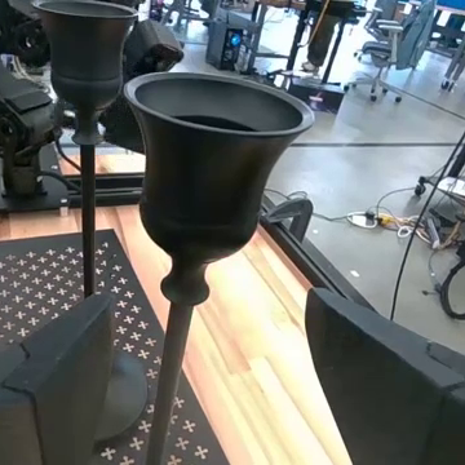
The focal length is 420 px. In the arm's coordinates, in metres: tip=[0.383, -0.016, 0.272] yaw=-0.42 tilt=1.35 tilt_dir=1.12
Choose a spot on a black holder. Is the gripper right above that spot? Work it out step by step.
Black holder: at (209, 142)
Spot straight below the gripper: (215, 306)
Error right in the picture ≈ -0.012 m
Error up in the picture ≈ -0.008 m, ignoring height (the point only appears above the landing spot because of the viewpoint)
Picture right, in the arm's axes = (cos(yaw), sin(yaw)) = (cos(-0.42), sin(-0.42)) = (0.913, -0.408)
Picture up, in the arm's axes = (-sin(yaw), cos(yaw)) = (0.408, 0.913)
Move = error right × picture right + error up × picture up = -0.012 × (0.913, -0.408) + (-0.008) × (0.408, 0.913) = (-0.014, -0.002) m
New position = tip + move = (0.383, -0.016) + (-0.014, -0.002) = (0.369, -0.018) m
Distance to move = √((-0.014)² + (-0.002)²) = 0.014 m
Lined up (within 0.02 m)? 0.014 < 0.02, so yes
